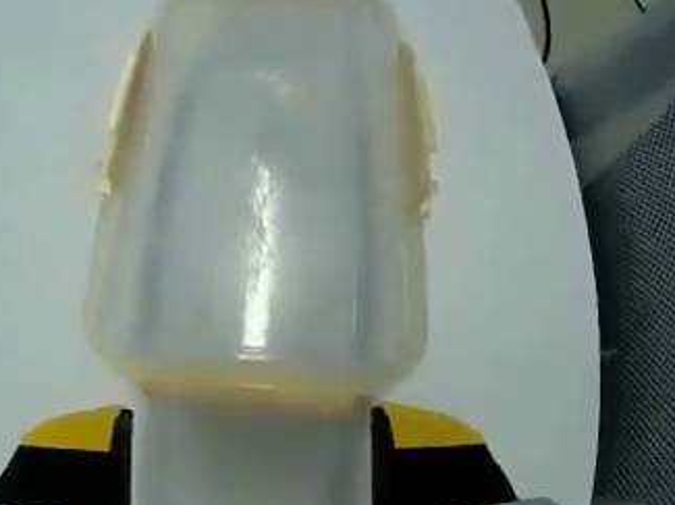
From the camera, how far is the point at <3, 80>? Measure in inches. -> 8.5 in
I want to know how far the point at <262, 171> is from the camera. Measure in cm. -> 19.7 cm
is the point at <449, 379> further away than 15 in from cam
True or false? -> false
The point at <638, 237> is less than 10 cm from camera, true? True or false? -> false
